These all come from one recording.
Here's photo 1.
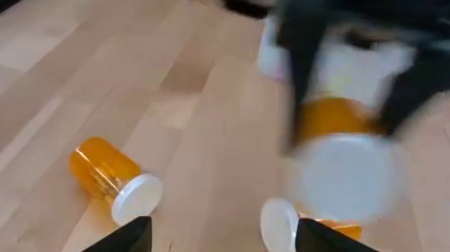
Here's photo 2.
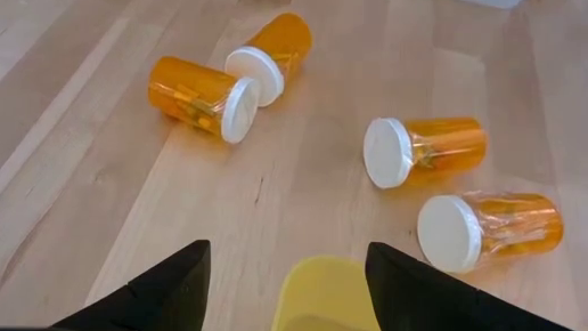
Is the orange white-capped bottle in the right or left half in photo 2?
right
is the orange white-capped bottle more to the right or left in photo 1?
left
